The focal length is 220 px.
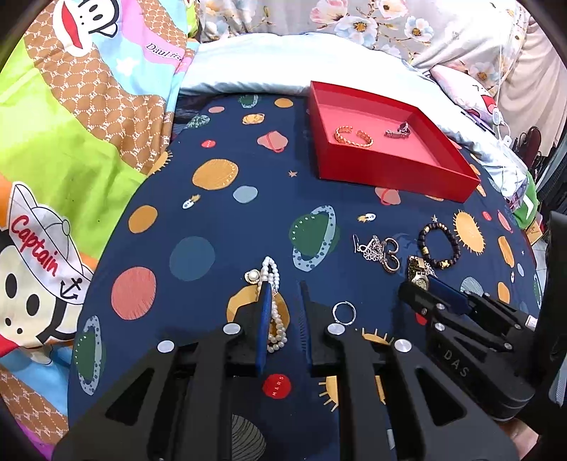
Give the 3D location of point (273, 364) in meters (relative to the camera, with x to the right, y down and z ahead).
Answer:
(-0.007, 0.092, 0.130)

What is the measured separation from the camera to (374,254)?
188 millimetres

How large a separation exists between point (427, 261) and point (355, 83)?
1.424ft

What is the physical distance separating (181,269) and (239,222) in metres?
0.067

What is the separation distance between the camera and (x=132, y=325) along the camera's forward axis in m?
0.130

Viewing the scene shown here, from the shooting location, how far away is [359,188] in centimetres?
23.5

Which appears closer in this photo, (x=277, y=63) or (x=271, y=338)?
(x=271, y=338)

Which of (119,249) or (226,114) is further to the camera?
(226,114)

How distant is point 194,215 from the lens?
0.196 meters

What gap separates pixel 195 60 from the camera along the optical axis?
1.457ft

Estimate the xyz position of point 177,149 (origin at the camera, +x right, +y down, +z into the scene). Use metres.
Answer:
(-0.145, -0.111, 0.259)

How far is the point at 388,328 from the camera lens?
149 mm

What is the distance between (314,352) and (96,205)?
29.2cm

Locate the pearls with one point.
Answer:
(274, 280)

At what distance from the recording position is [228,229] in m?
0.190

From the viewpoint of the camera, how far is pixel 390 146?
306mm

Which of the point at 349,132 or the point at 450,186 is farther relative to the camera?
the point at 349,132

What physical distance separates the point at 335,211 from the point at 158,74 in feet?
1.441
